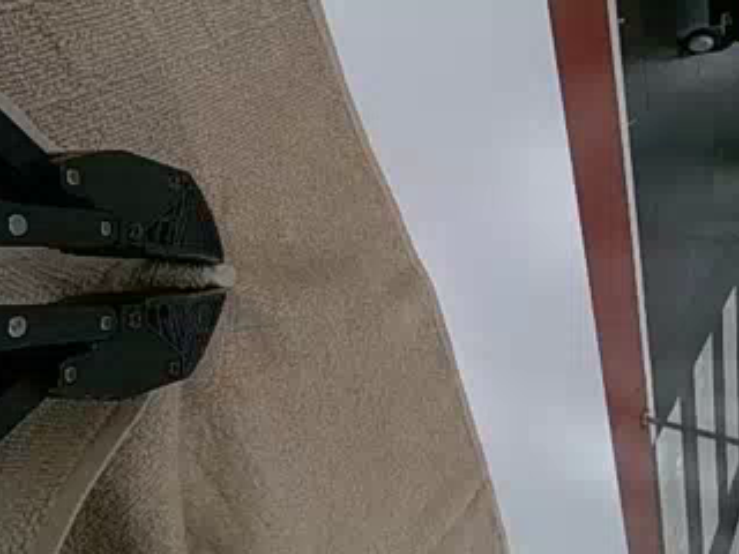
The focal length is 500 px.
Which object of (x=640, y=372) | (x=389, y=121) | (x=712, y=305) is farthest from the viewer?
(x=712, y=305)

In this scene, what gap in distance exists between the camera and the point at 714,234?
409.5cm

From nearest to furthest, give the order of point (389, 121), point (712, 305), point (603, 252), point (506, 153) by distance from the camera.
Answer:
point (389, 121) < point (506, 153) < point (603, 252) < point (712, 305)

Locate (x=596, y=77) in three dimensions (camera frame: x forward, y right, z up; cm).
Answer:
(232.7, 108.7, 95.5)

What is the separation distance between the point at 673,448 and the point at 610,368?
1538mm

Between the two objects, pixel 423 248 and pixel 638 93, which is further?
pixel 638 93

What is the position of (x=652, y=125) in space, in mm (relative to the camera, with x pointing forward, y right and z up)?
(2908, 1698, 909)

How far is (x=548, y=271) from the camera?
0.442m

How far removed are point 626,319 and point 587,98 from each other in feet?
4.248

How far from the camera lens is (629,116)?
8.702 feet

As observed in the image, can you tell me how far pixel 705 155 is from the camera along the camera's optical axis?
148.54 inches

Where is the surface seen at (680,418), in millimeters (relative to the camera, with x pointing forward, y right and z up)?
(3694, 2371, -1085)

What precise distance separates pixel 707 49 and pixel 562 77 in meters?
1.813

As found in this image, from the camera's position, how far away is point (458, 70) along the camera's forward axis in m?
0.344

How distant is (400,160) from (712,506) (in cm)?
584.5

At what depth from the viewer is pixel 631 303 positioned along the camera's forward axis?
2.855m

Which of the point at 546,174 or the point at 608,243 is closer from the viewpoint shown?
the point at 546,174

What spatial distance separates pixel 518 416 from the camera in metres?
0.426

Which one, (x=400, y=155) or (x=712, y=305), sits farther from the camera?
(x=712, y=305)

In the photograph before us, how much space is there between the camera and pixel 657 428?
3.340 meters

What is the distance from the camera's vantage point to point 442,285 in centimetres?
34.9

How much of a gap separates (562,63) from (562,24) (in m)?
0.159

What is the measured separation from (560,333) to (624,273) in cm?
260.6
